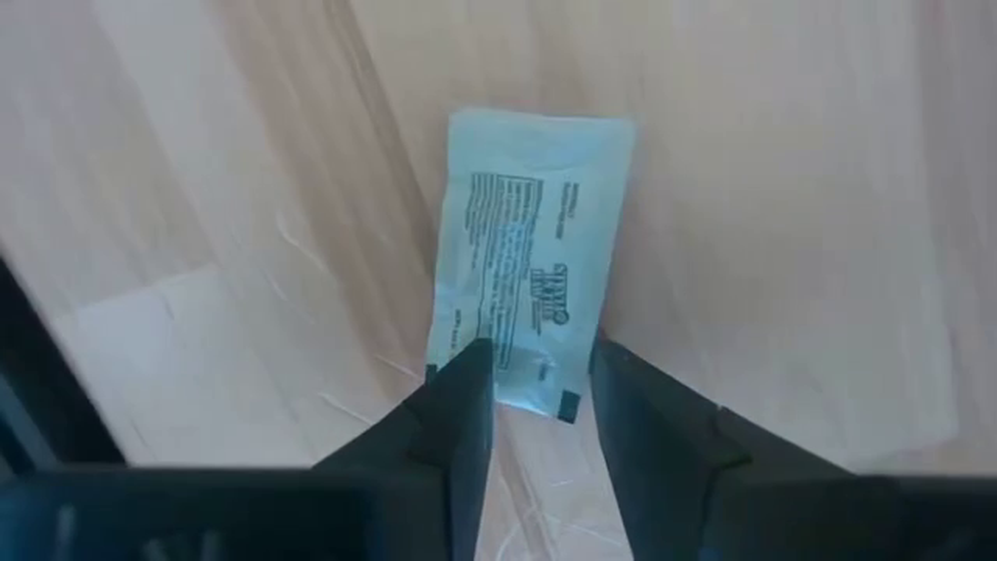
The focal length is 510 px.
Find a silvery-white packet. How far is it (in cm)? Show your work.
Pixel: (530, 234)
Endpoints: (440, 243), (608, 274)
Size in the image = √((608 - 440)² + (274 - 243)²) = 171 px
Real size ≈ 3.4 cm
Depth = focal length · real size / size in the image = 510 · 3.4 / 171 = 10.1 cm
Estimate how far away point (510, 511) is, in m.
0.117
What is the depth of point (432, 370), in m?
0.107
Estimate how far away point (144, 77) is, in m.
0.094
